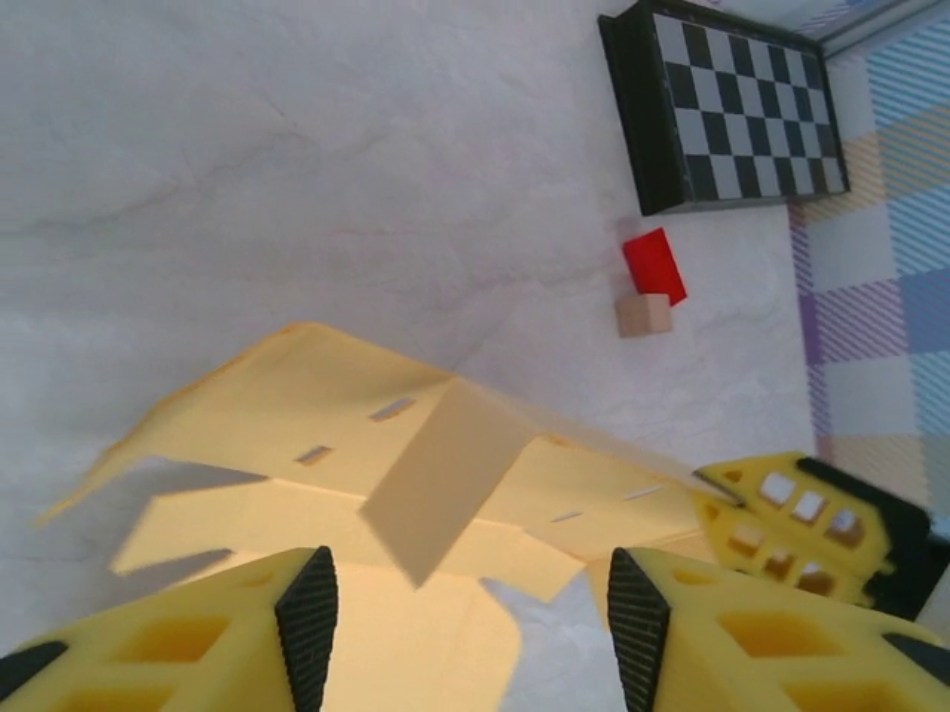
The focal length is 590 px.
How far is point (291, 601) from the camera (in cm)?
7.3
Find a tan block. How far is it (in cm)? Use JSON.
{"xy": [644, 315], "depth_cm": 45.1}
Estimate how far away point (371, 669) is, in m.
0.301
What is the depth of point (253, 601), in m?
0.071
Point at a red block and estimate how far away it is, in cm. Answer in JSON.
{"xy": [647, 252], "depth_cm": 47.4}
